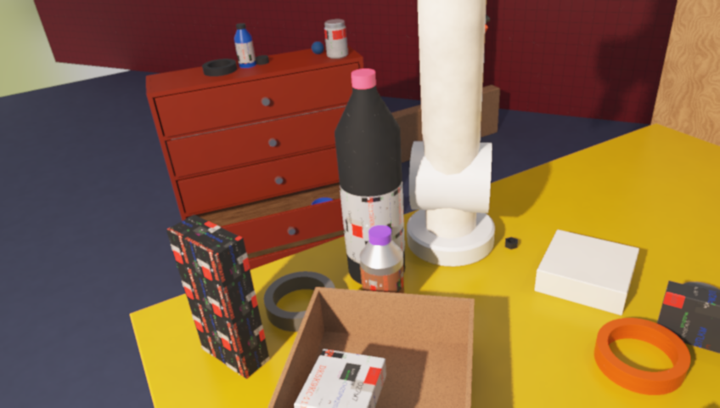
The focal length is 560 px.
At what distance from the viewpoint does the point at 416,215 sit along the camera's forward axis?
92.0cm

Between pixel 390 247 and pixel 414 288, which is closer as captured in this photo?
pixel 390 247

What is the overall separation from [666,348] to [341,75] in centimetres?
139.0

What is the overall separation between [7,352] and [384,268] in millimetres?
1675

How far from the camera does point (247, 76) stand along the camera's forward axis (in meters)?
1.765

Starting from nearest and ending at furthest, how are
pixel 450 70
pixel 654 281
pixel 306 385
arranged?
1. pixel 306 385
2. pixel 450 70
3. pixel 654 281

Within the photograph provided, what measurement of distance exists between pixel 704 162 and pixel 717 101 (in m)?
0.134

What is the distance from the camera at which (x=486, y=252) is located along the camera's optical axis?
33.93 inches

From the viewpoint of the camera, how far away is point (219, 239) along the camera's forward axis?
61.8cm

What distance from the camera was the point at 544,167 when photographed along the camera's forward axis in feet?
3.613

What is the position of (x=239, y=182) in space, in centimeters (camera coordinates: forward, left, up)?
(191.7, 41.3, 7.4)

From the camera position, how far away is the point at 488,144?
2.669 feet

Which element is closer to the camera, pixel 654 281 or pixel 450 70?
pixel 450 70

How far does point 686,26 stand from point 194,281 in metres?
1.057

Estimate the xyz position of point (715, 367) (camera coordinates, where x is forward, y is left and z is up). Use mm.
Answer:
(657, -419, -193)

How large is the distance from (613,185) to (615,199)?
0.049 m

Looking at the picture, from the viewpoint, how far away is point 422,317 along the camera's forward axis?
2.308 feet

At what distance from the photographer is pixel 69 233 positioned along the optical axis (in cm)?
243.6

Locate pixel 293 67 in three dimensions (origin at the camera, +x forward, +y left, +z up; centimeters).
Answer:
(181.2, 21.7, 44.3)

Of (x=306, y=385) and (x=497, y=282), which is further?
(x=497, y=282)

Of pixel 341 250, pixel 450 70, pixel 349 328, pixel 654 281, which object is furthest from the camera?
pixel 341 250

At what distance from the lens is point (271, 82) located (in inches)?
70.36

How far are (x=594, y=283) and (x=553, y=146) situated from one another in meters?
2.212
